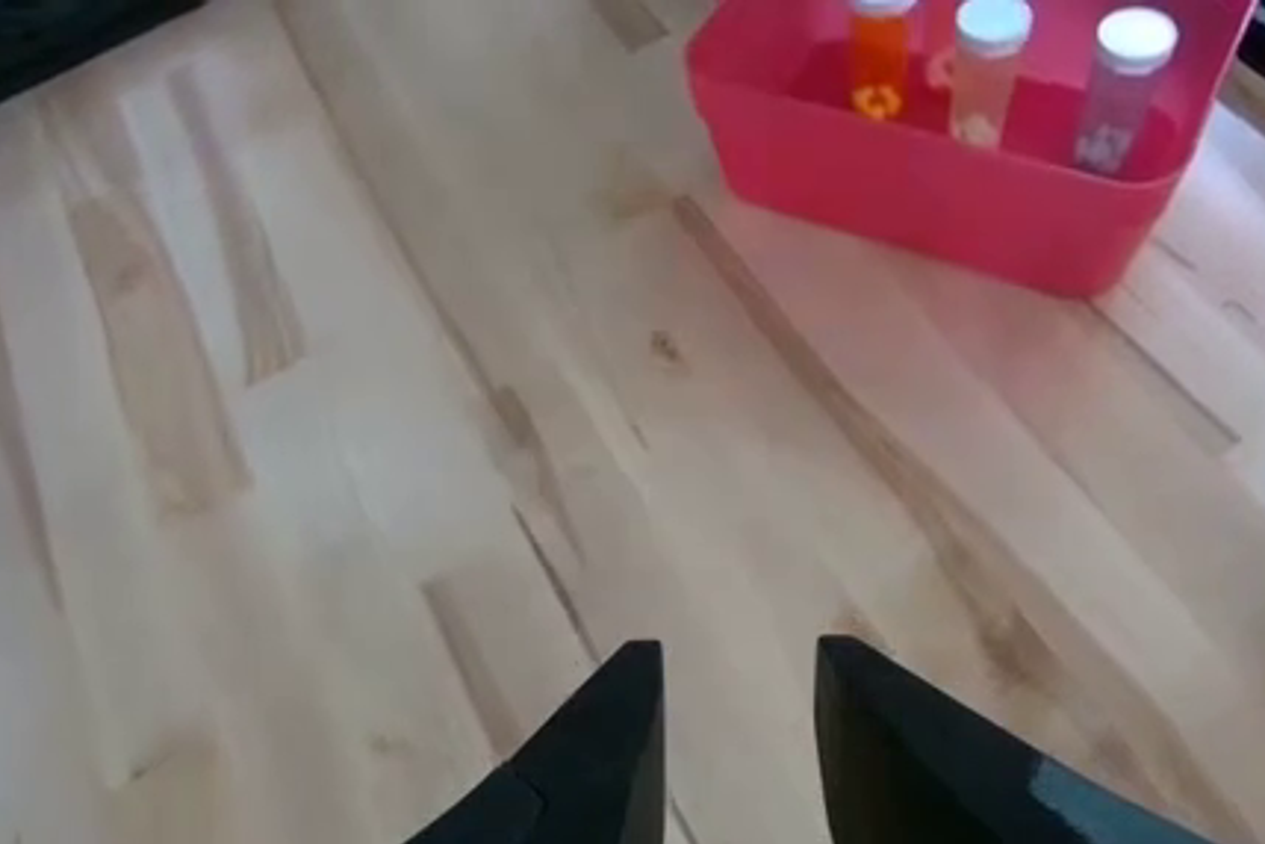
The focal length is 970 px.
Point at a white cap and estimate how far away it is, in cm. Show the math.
Pixel: (1154, 42)
Edges: (1098, 41), (1175, 41)
Span in the image = 1175 - 1098 = 77 px
Actual span ≈ 2.5 cm
Depth = focal length × actual span / span in the image = 970 × 2.5 / 77 = 31.5 cm
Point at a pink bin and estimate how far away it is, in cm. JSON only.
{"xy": [1004, 211], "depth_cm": 34.2}
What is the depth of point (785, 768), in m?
0.307
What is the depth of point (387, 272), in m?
0.430
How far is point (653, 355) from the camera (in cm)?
38.7
